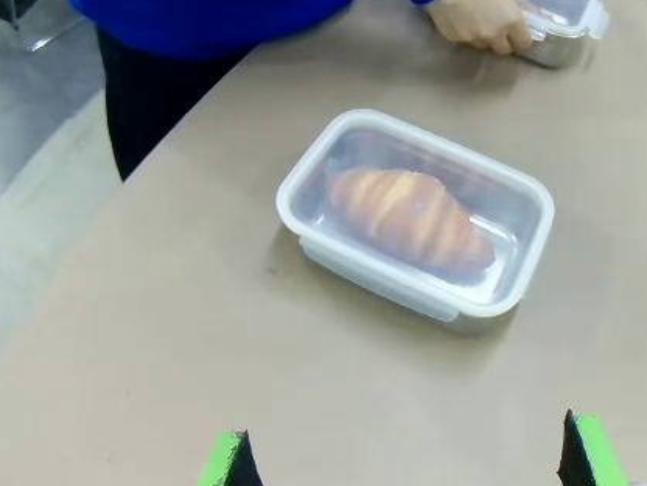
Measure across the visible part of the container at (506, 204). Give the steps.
Real span ≈ 19.4 cm
Edge pixels: (297, 164), (533, 271)
Apparent span = sqrt((533 - 297)^2 + (271 - 164)^2) = 259 px
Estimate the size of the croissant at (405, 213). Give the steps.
Real span ≈ 14.2 cm
Edge pixels: (333, 181), (494, 252)
Apparent span = sqrt((494 - 333)^2 + (252 - 181)^2) = 176 px
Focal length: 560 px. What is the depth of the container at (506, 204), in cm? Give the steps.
Distance from the camera = focal length * real span / apparent span = 560 * 19.4 / 259 = 41.9 cm
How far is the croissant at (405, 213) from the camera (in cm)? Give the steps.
Distance from the camera = focal length * real span / apparent span = 560 * 14.2 / 176 = 45.2 cm
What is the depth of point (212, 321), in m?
0.410
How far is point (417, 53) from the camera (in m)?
0.585
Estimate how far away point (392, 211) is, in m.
0.430
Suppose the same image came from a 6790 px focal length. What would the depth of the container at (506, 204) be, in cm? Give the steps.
Distance from the camera = focal length * real span / apparent span = 6790 * 19.4 / 259 = 508.6 cm
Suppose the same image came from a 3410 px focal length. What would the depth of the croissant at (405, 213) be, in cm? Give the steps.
Distance from the camera = focal length * real span / apparent span = 3410 * 14.2 / 176 = 275.1 cm
